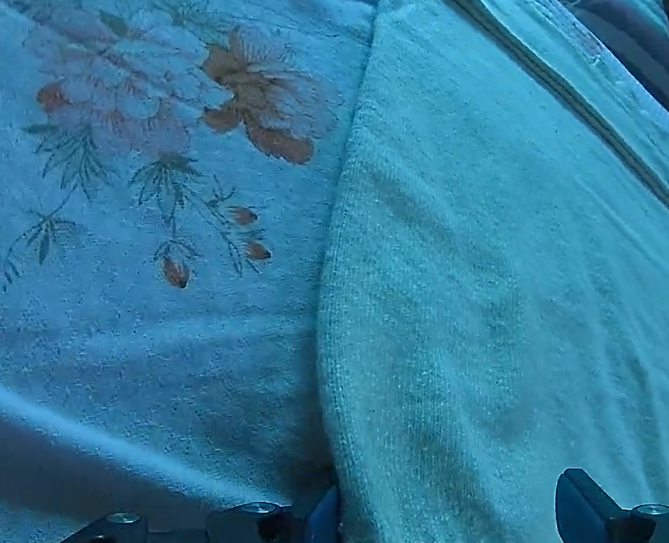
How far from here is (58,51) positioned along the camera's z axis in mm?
178

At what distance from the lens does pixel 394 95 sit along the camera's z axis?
0.263 m

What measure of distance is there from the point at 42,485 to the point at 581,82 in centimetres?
47.9

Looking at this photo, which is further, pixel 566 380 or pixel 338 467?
pixel 566 380

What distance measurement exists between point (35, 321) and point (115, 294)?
23 millimetres

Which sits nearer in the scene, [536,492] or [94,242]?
[94,242]

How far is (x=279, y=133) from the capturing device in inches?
8.56

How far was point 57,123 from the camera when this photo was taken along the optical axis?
166 mm

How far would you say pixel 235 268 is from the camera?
177 mm

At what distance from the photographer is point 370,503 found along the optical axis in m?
0.146

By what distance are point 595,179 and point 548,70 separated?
0.337 ft

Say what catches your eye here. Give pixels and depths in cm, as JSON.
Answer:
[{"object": "floral bedsheet", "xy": [43, 161], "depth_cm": 15.7}, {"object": "pale knitted sweater", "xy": [522, 292], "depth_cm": 25.0}, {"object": "folded striped quilt", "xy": [605, 4], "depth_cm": 132.2}]

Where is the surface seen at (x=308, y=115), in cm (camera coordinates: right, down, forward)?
(-1.1, -6.0, 23.4)

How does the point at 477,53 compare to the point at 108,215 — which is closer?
the point at 108,215

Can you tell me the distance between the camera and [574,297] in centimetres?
27.9

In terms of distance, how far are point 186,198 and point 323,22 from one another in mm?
139

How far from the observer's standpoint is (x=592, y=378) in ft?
0.837

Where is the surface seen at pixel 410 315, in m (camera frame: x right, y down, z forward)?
(0.024, 0.014, 0.199)
